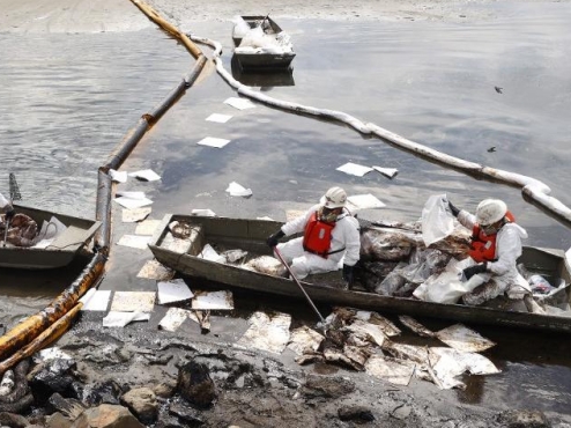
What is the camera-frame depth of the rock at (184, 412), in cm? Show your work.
Edge pixels: (168, 403), (202, 424)
Actual span across the line of sight ≈ 43.7 cm
Apparent span = sqrt((202 - 168)^2 + (424 - 403)^2) = 40 px
Focal length ≈ 720 px
Depth = focal length * actual span / apparent span = 720 * 43.7 / 40 = 786.6 cm
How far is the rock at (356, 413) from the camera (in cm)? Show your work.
Edge pixels: (337, 411), (374, 415)
Actual span across the line of sight ≈ 40.6 cm
Apparent span = sqrt((374 - 337)^2 + (415 - 411)^2) = 37 px
Depth = focal length * actual span / apparent span = 720 * 40.6 / 37 = 790.1 cm
